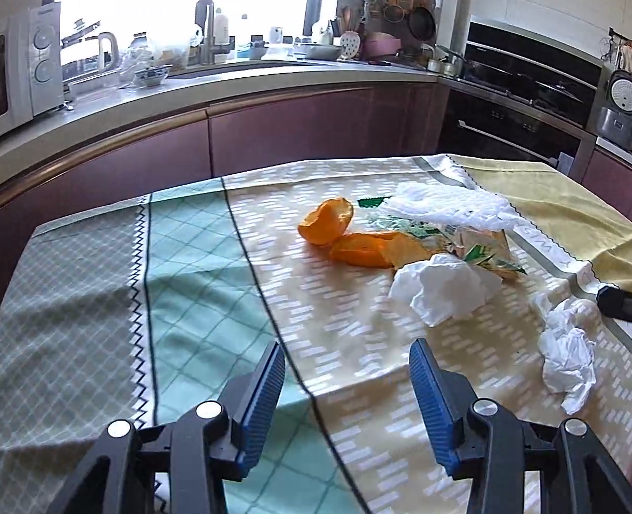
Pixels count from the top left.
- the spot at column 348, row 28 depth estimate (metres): 1.466
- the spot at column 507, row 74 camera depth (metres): 1.323
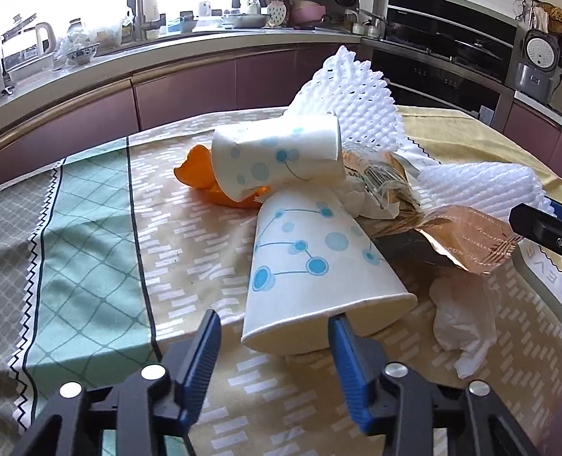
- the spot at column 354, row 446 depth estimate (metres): 0.094
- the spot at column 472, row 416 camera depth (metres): 0.051
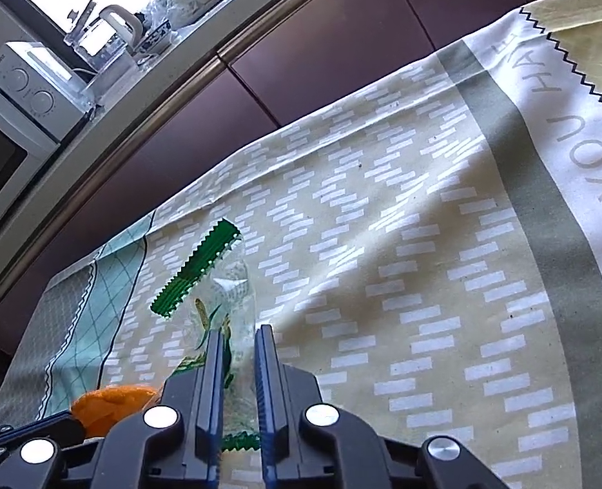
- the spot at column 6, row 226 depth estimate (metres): 0.579
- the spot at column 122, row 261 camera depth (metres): 0.343
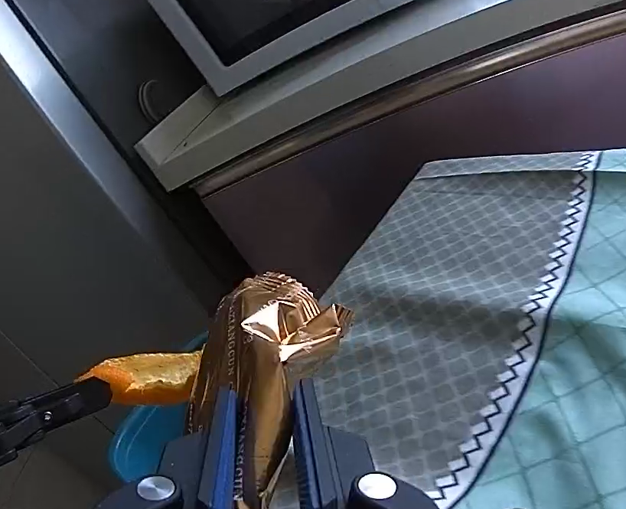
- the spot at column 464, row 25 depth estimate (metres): 0.458
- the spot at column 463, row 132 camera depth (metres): 0.535
